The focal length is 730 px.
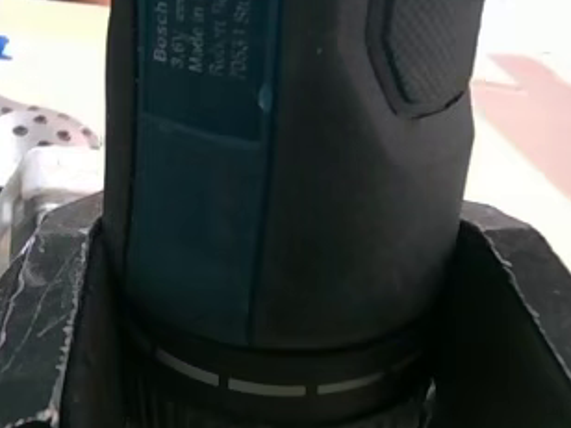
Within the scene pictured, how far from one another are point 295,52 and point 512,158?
0.504 m

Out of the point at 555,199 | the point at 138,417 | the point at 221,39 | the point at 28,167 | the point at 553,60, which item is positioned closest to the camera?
the point at 221,39

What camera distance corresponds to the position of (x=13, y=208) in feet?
0.760

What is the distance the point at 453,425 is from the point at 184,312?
0.108 feet

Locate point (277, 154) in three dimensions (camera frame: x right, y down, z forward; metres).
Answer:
(-0.001, -0.005, 0.063)

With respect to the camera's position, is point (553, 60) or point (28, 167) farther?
point (553, 60)

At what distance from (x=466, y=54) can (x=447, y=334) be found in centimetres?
3.3

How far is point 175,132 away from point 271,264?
0.59 inches

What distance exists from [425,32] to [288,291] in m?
0.027

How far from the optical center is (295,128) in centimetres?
6.2

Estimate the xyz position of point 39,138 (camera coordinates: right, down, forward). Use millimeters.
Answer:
(-90, -28, 261)

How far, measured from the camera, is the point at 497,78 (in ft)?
2.291

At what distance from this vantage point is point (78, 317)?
2.58 inches

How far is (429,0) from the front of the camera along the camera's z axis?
61 millimetres

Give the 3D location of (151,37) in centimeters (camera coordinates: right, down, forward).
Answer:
(-1.2, -1.6, 6.3)

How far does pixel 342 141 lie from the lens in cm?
6.3

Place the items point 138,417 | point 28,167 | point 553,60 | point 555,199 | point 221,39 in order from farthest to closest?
point 553,60 → point 555,199 → point 28,167 → point 138,417 → point 221,39

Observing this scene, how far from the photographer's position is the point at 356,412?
7.9cm

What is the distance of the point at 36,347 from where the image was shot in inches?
2.44

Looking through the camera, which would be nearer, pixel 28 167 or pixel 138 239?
pixel 138 239

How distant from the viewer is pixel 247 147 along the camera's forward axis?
6.3 centimetres

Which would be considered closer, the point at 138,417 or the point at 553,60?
the point at 138,417
